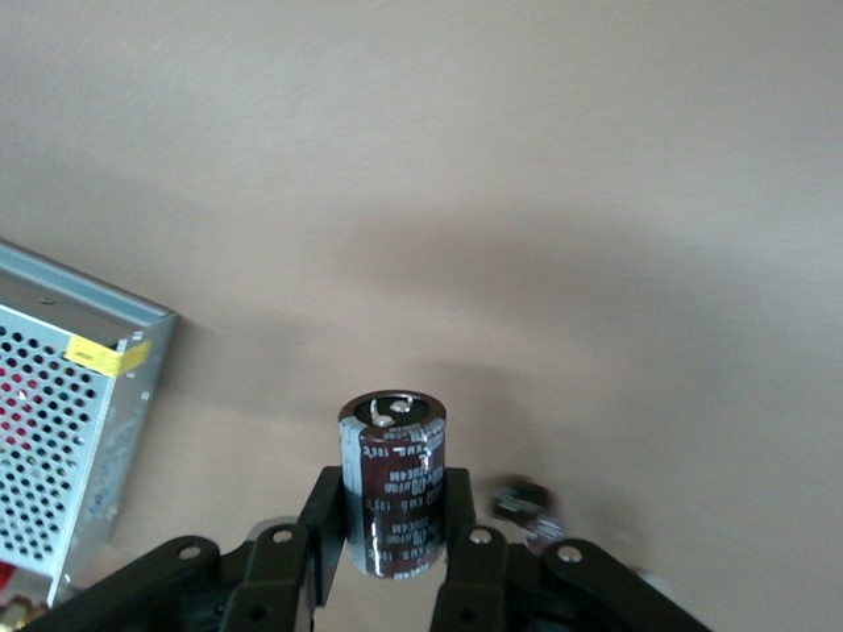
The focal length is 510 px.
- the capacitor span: 5 centimeters.
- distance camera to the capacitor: 14 centimeters.
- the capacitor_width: 3 centimeters.
